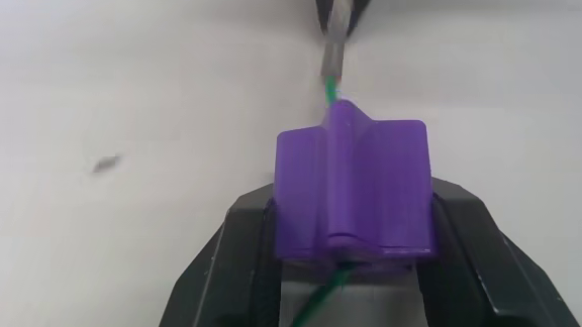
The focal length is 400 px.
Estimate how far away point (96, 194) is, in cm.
10.7
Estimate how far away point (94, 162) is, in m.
0.11
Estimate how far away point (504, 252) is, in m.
0.06
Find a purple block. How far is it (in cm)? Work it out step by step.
Position in the image: (353, 191)
Opposite edges: (349, 102), (355, 260)
Span in pixels = √((355 − 349)² + (260 − 102)²) = 158 px
Real span ≈ 3.1 cm
Distance = focal length × real span ÷ span in pixels = 400 × 3.1 ÷ 158 = 7.8 cm
